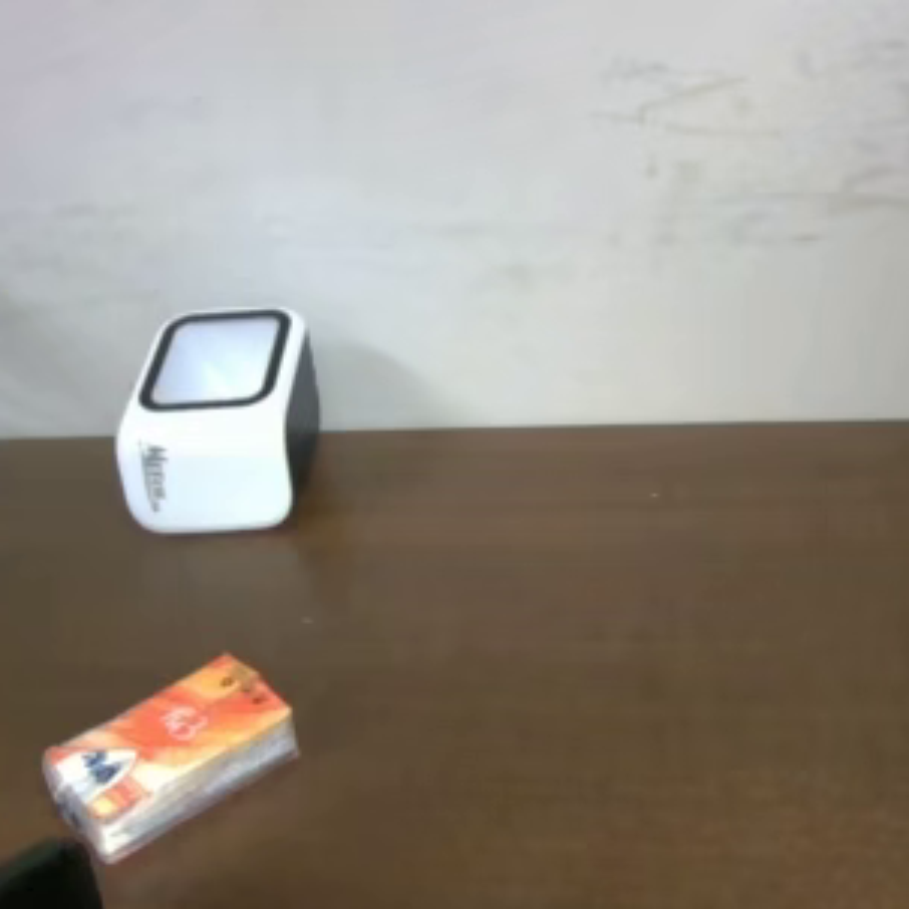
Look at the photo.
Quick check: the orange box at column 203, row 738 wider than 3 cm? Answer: yes
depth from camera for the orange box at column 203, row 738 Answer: about 34.2 cm
